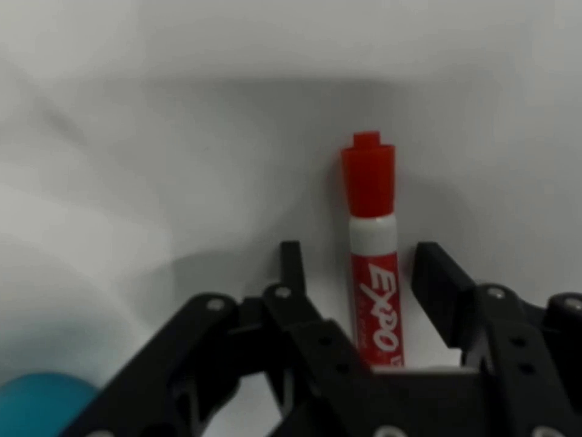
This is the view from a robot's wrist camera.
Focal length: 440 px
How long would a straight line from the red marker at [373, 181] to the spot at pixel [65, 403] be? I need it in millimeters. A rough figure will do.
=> 140
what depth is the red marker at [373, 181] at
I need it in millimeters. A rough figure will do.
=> 146
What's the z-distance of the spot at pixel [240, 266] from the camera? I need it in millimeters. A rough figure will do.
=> 169
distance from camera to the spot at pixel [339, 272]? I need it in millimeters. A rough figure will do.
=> 170
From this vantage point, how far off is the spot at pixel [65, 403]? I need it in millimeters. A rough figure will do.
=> 165
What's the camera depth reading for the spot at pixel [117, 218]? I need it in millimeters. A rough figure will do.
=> 164
